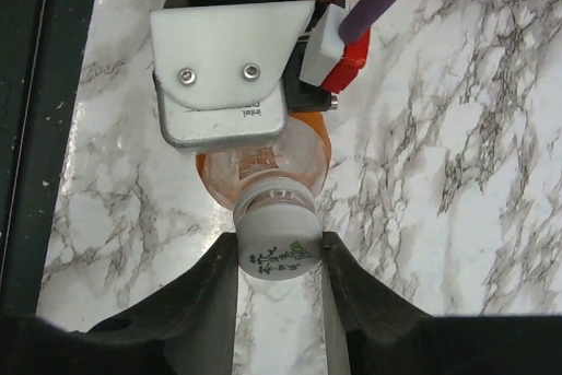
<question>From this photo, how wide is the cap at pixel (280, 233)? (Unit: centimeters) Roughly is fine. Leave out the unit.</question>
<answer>3</answer>
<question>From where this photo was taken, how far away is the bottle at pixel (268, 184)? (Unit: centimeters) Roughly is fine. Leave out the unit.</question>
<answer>15</answer>
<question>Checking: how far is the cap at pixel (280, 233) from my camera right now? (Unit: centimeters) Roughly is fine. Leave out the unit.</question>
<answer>14</answer>
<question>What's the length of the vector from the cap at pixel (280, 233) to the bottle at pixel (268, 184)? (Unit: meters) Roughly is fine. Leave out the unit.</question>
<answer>0.02</answer>
